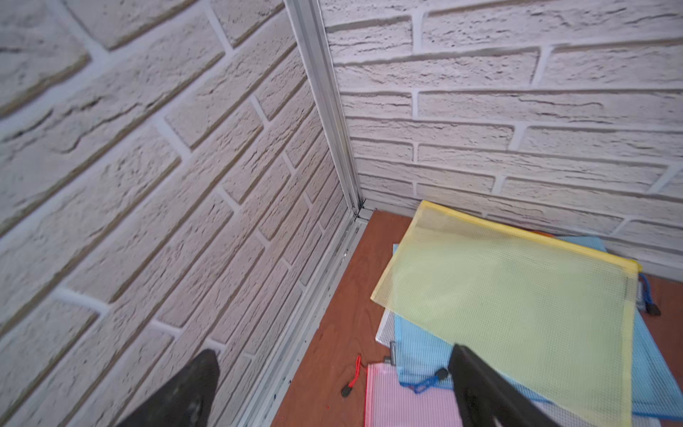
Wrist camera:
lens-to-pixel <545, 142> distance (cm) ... 33.7
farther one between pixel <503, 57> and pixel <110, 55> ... pixel <503, 57>
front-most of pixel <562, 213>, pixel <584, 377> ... pixel <584, 377>
